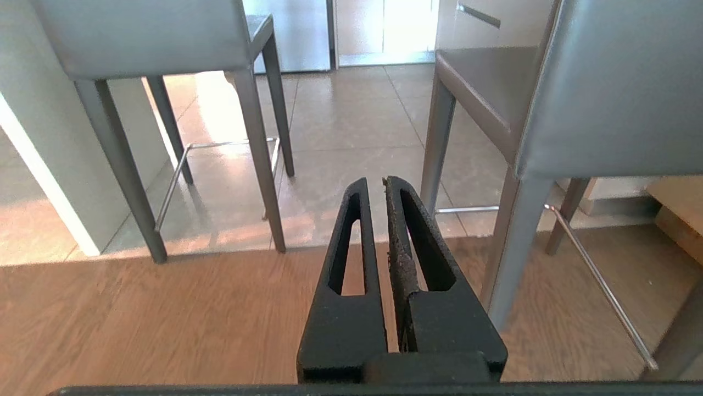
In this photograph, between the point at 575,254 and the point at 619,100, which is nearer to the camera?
the point at 619,100

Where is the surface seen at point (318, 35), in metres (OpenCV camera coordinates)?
(-0.229, -1.082, 2.294)

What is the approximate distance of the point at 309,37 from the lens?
7.534 feet

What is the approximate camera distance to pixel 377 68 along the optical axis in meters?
2.463

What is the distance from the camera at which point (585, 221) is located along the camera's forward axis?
110.1cm

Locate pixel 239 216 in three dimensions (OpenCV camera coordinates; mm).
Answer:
(-381, 54, 1171)

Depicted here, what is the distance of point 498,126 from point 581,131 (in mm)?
91

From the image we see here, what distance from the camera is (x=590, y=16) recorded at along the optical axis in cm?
28.2

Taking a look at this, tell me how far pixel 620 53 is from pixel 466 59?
0.336 meters

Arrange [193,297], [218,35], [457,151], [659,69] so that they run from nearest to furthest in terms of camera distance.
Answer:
[659,69], [218,35], [193,297], [457,151]

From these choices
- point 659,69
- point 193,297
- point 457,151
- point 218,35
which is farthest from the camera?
point 457,151

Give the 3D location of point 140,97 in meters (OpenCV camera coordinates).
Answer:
(-0.787, -0.382, 1.283)

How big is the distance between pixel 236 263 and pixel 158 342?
27.4 centimetres

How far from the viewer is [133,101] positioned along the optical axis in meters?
1.232

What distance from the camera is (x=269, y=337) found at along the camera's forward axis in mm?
814

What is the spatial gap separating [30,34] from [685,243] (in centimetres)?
179.9

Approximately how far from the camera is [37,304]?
0.891 metres

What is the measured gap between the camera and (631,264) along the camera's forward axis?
95.8 cm

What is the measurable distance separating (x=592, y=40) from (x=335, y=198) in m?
0.999

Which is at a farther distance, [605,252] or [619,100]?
[605,252]

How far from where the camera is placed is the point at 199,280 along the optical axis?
3.120 ft

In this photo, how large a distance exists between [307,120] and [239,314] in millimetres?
1139

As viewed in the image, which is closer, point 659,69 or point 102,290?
point 659,69
